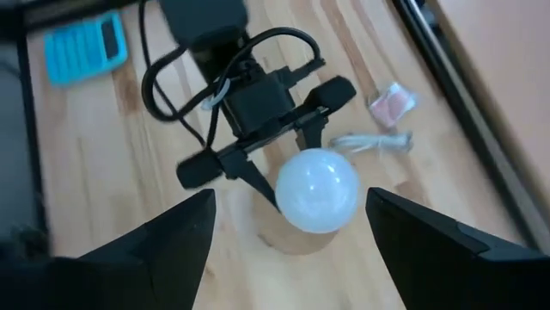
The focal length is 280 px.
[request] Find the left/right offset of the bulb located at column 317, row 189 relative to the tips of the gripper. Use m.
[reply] 0.018 m right
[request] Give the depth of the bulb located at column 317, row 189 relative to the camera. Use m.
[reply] 0.182 m
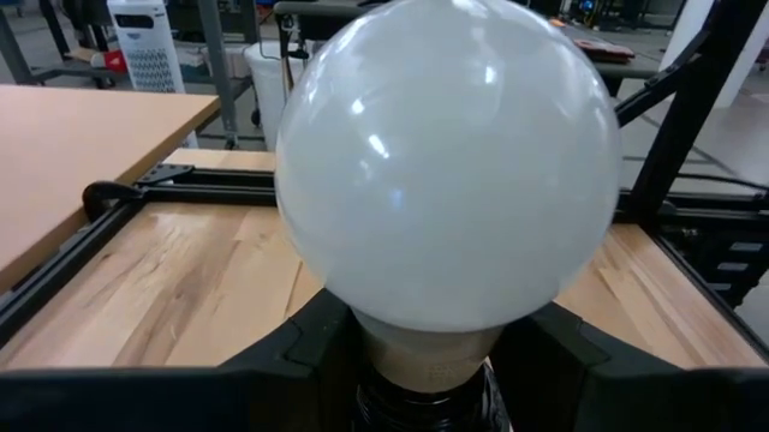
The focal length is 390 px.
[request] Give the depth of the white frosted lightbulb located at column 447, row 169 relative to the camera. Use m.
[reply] 0.052 m
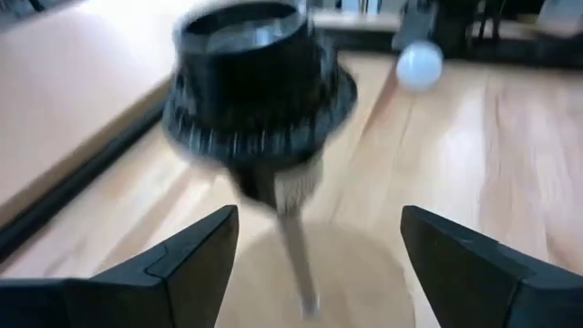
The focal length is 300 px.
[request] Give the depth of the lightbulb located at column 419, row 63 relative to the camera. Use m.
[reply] 0.421 m
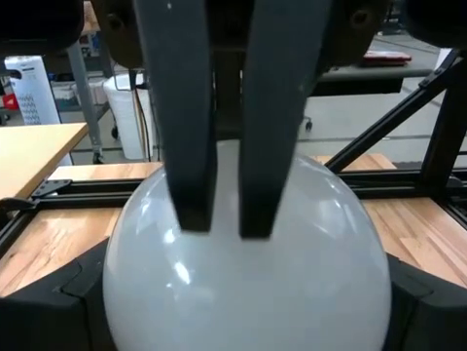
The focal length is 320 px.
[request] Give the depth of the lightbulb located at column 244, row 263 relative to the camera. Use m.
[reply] 0.062 m
